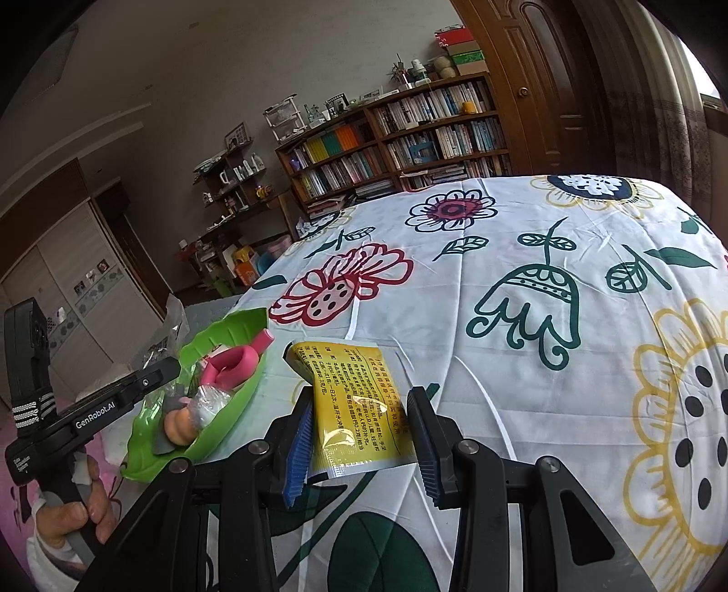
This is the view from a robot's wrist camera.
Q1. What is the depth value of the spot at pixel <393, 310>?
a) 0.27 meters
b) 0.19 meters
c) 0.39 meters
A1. a) 0.27 meters

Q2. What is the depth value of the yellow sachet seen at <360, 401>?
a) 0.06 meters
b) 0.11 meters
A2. b) 0.11 meters

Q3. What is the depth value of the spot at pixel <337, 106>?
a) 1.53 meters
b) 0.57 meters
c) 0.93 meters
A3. a) 1.53 meters

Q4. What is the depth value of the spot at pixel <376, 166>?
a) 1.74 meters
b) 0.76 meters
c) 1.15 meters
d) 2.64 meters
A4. a) 1.74 meters

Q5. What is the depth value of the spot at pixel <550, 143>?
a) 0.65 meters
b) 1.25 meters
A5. b) 1.25 meters

